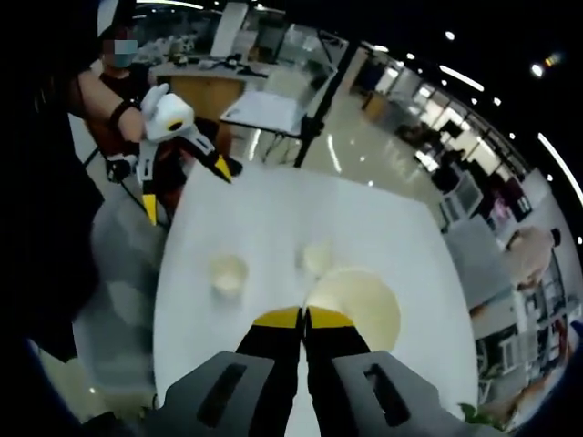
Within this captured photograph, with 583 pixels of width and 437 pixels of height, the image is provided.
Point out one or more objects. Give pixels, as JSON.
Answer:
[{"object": "held cup", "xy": [357, 302]}]

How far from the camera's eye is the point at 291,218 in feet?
1.861

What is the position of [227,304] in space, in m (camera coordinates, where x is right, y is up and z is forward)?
(-0.158, -0.176, 0.364)

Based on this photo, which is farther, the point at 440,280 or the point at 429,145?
the point at 429,145

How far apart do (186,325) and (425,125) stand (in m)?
6.264

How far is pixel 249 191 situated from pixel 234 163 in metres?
0.118

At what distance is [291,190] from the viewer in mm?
637

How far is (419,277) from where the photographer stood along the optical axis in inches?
24.39

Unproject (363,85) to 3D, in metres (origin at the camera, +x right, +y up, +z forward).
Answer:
(1.917, 4.202, 4.635)

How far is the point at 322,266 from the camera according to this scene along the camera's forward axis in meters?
0.414

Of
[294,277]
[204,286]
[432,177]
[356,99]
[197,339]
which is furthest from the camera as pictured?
[356,99]

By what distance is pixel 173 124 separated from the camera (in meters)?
0.208

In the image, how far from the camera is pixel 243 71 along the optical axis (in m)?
1.430

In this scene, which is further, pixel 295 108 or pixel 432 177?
pixel 432 177

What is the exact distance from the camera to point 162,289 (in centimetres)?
32.1

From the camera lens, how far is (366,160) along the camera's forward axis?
10.102 ft

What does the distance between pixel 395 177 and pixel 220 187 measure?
3.326 meters

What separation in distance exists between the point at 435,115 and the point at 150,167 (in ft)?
20.343
